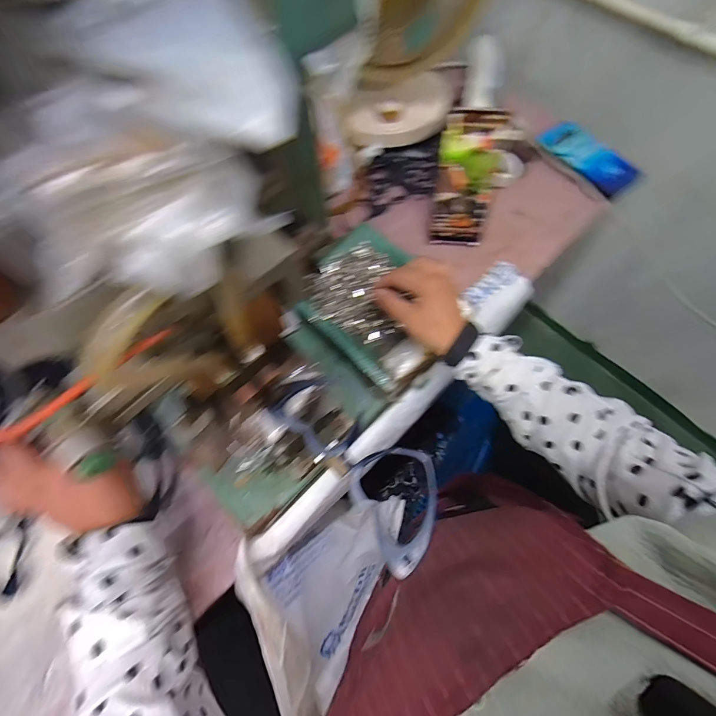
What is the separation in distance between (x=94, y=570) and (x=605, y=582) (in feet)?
1.204

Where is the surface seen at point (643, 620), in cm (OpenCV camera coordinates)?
(14.9, 13.7, 18.2)

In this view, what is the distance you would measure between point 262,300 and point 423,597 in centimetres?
25.1

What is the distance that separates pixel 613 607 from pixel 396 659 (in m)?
0.137

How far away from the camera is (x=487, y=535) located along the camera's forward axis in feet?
0.930

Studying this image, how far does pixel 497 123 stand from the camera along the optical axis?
16.29 inches

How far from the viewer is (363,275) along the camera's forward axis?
43.7 cm

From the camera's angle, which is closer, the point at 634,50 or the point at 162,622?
the point at 162,622

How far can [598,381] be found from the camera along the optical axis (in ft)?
4.019

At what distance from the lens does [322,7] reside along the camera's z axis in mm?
194

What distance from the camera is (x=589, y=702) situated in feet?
0.569

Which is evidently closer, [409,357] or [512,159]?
[409,357]

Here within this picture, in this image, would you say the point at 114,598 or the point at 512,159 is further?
the point at 512,159

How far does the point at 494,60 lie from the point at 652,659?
83.2 cm

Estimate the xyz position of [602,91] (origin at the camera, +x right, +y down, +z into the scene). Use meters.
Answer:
(0.564, -0.614, 0.804)

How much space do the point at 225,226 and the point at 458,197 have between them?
0.456 m

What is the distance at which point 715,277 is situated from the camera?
29.68 inches

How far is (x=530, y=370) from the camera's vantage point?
0.347m

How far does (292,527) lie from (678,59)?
1025 millimetres

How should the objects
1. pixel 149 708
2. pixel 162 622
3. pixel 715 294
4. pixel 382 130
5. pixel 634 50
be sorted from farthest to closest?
pixel 715 294 → pixel 634 50 → pixel 382 130 → pixel 162 622 → pixel 149 708

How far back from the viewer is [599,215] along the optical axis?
1.777 feet

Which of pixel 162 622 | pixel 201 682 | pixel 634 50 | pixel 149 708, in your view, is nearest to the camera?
pixel 149 708

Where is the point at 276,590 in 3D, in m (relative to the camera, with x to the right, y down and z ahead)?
(-0.100, 0.284, 0.426)
